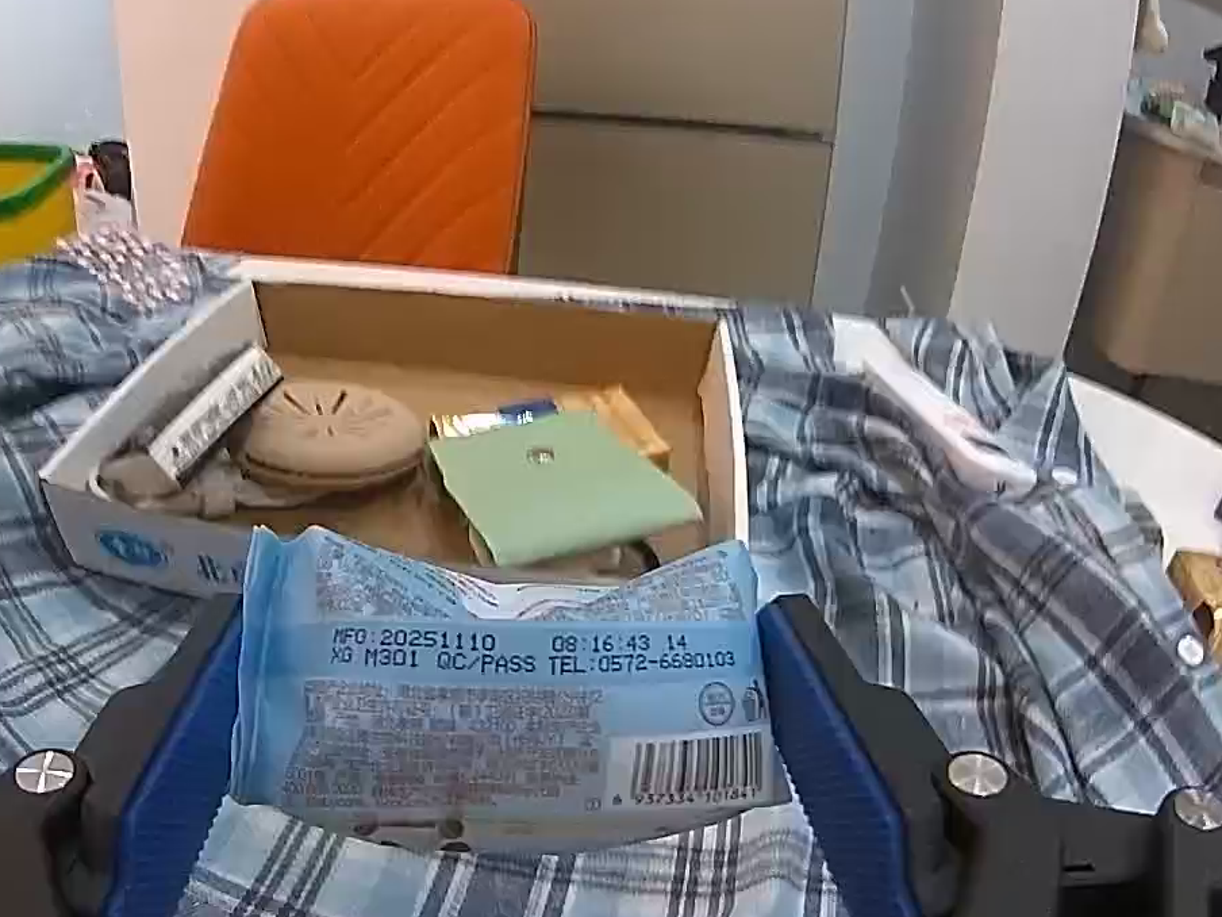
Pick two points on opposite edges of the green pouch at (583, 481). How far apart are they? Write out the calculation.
Real size ≈ 7.0 cm
Edges: (458, 507), (657, 466)
Size in pixels = √((657 − 458)² + (507 − 466)²) = 203 px
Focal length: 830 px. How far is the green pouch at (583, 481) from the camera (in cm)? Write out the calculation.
Depth = focal length × real size / size in pixels = 830 × 7.0 / 203 = 28.6 cm
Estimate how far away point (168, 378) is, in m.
0.345
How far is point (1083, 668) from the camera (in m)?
0.216
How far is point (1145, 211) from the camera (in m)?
1.033
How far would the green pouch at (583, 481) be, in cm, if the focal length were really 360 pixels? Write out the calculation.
Depth = focal length × real size / size in pixels = 360 × 7.0 / 203 = 12.4 cm
